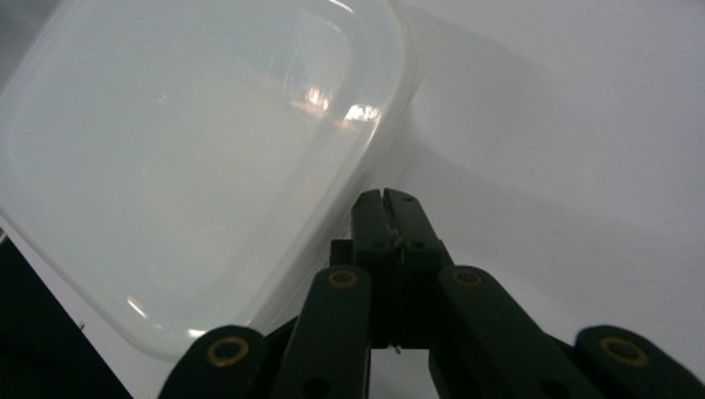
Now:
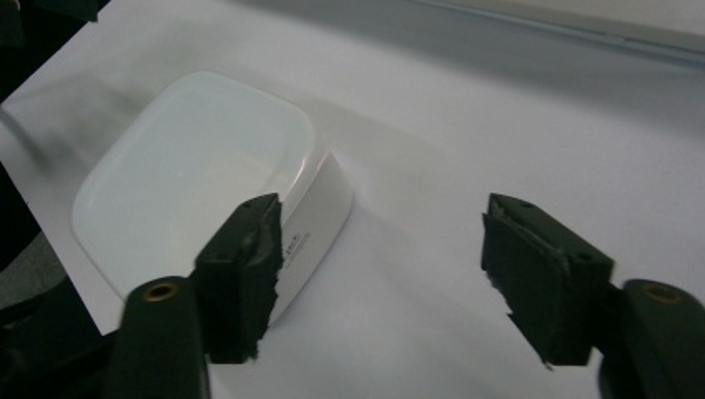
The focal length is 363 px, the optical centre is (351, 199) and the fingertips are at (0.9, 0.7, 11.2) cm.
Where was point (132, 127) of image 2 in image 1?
[64, 8]
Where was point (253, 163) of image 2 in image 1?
[284, 95]
